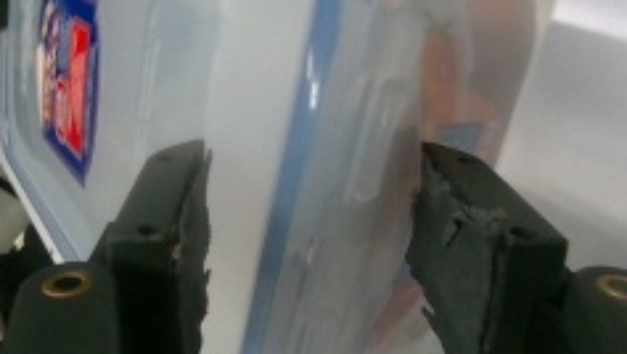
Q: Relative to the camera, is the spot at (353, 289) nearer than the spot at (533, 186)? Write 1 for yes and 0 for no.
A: 1
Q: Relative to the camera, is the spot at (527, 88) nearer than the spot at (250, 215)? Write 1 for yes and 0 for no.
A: 0
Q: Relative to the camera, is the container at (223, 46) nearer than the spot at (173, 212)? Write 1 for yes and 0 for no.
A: 0
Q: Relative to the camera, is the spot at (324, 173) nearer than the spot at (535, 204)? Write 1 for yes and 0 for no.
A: 1
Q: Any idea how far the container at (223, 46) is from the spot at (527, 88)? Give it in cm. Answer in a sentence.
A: That's roughly 11.7 cm.
